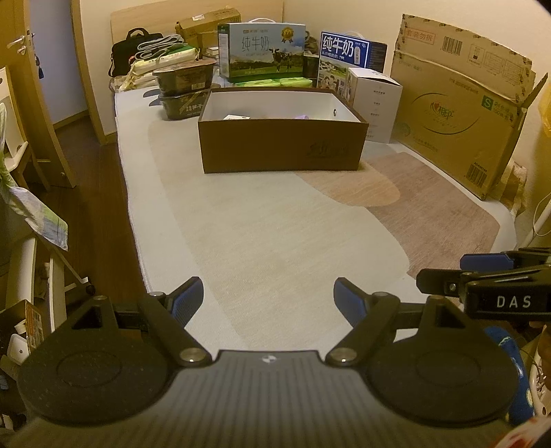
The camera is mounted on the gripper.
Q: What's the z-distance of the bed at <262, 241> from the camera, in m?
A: 0.396 m.
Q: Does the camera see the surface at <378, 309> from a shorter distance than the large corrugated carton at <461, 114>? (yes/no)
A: Yes.
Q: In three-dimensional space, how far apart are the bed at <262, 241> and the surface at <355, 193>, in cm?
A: 22.6 cm.
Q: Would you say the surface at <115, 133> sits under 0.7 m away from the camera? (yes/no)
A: No.
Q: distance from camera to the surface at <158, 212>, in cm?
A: 43.7 cm.
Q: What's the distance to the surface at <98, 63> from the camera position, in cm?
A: 122.7 cm.
